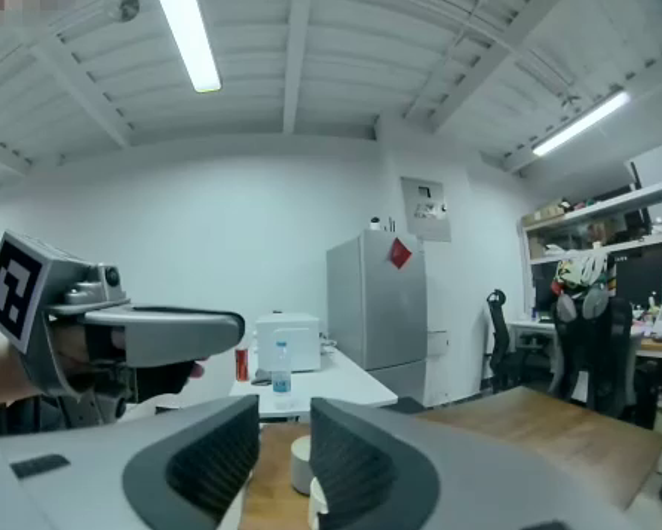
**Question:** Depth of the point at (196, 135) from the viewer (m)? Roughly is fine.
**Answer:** 1.8

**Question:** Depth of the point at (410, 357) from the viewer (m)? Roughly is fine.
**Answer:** 1.4

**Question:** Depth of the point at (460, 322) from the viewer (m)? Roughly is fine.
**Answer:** 2.0

